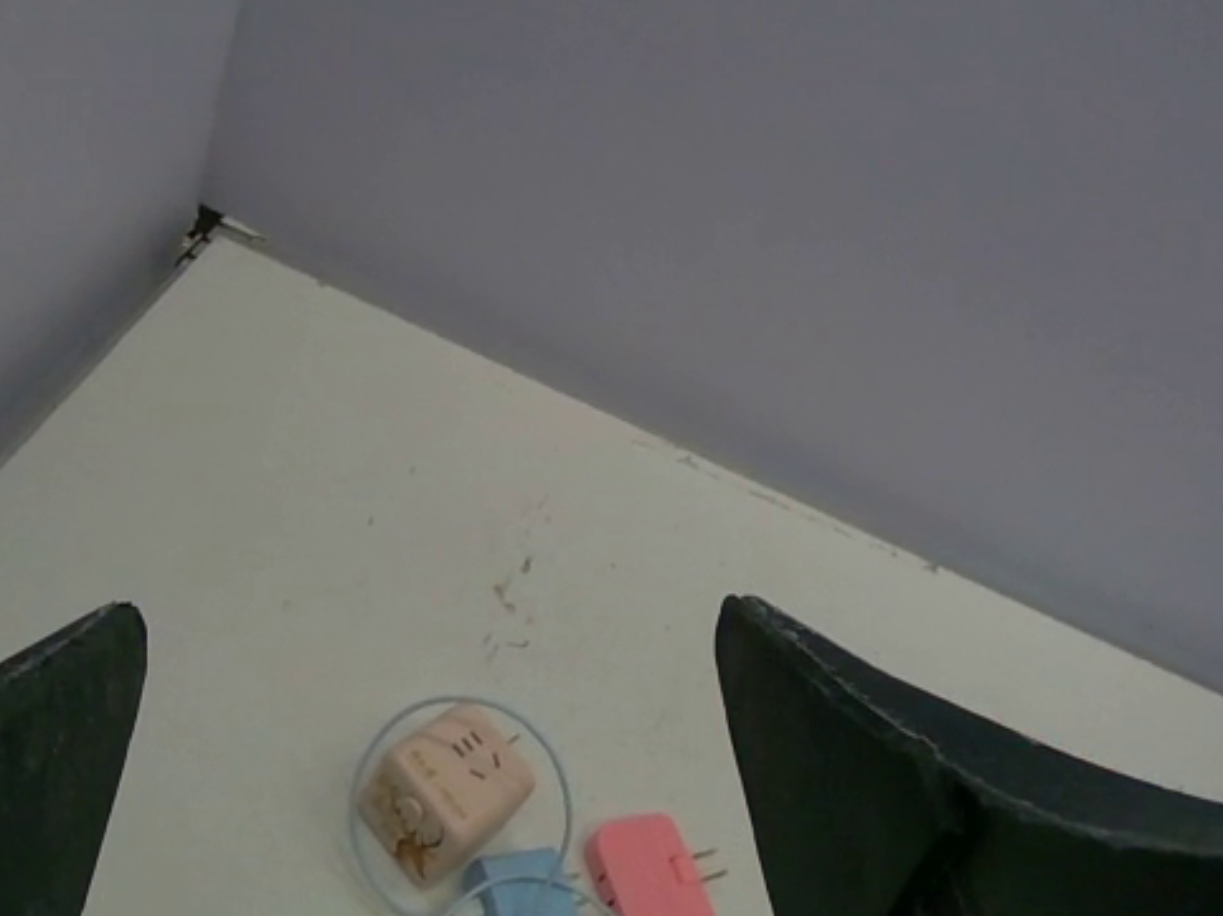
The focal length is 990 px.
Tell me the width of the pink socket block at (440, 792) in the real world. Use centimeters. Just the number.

7.6

